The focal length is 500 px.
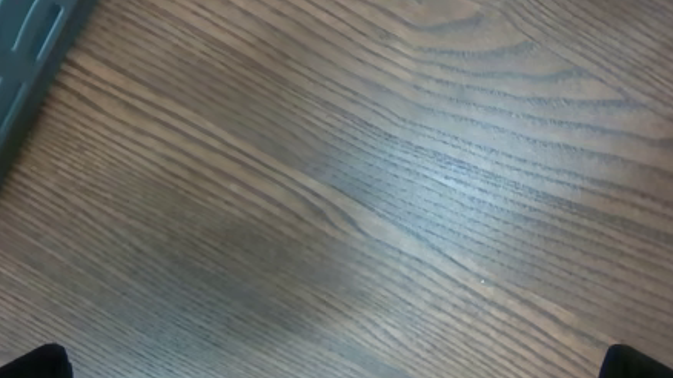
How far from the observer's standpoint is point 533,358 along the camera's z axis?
0.281 metres

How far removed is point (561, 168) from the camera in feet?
0.913

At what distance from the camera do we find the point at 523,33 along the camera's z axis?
0.274 meters

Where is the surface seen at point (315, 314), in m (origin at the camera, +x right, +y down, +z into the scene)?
(-0.012, 0.069, 0.273)

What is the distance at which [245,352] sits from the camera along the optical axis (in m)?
0.272

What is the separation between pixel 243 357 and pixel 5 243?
0.466 feet

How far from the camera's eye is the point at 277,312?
0.893ft

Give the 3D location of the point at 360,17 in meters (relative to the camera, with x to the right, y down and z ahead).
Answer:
(0.013, -0.092, 0.269)

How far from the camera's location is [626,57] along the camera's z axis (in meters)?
0.278

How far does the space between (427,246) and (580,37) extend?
14.2cm

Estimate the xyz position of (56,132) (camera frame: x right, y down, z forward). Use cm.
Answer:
(-14.9, -3.0, 26.2)

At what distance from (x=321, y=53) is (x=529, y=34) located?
0.374 ft

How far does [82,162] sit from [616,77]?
29.6 cm

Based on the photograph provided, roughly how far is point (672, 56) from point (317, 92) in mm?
199

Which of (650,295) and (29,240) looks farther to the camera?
(650,295)

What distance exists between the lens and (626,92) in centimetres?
27.9

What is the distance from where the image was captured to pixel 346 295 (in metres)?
0.274

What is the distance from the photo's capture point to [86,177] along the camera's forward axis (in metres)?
0.264

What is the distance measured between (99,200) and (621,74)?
294mm
